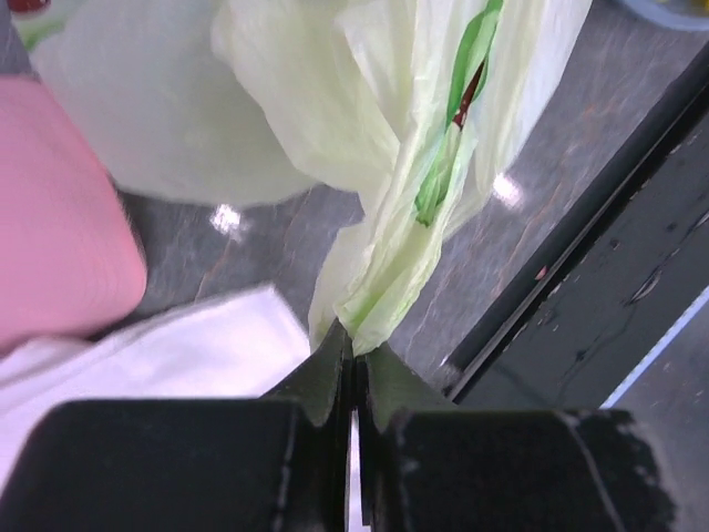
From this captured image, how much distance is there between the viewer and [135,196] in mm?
259

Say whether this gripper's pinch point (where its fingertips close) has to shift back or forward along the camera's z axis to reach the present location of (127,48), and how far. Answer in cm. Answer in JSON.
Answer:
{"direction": "forward", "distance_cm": 5.5}

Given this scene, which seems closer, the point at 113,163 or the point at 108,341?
the point at 113,163

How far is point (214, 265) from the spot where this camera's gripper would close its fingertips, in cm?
16.2

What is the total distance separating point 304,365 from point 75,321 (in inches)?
8.88

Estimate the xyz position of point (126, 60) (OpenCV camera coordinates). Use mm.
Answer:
(-112, -99, 206)

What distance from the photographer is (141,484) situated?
0.098ft

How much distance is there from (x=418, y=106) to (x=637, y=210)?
0.980 ft

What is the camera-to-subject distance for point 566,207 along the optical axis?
31.5 centimetres

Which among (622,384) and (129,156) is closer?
(129,156)

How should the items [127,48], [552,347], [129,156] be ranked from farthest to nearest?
[552,347], [129,156], [127,48]

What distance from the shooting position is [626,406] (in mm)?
379

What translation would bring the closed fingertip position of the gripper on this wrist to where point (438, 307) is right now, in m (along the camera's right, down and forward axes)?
(0.058, 0.011, 0.170)

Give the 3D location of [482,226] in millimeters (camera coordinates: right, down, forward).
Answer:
(86, -29, 306)

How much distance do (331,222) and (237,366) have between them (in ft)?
0.377

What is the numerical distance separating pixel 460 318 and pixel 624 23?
0.739ft

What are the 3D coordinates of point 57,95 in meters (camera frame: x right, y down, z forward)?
(-0.148, -0.084, 0.209)

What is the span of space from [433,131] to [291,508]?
0.291 feet

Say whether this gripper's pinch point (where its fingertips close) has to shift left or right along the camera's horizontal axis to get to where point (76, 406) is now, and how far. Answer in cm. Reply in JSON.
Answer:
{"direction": "left", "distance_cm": 2.1}

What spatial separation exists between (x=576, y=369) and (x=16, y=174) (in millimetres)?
396

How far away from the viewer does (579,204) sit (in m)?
0.317

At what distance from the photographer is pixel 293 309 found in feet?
0.977

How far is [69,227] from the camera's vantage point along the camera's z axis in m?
0.220

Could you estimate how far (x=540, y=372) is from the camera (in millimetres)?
351

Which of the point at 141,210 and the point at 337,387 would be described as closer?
the point at 337,387

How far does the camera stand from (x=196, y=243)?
27.4 cm

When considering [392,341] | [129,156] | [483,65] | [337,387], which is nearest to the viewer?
[337,387]
